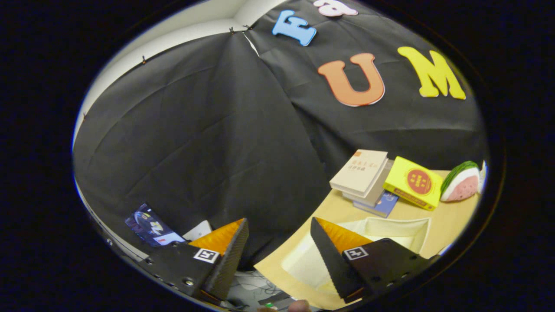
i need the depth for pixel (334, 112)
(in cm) I'd say 75.3 cm.
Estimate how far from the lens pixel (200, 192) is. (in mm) The depth is 689 mm.
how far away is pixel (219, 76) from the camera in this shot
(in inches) That's 24.1 in.
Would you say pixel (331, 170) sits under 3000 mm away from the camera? yes
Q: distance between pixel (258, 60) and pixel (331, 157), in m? Straight line: 0.964 m.
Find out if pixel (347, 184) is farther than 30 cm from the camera yes
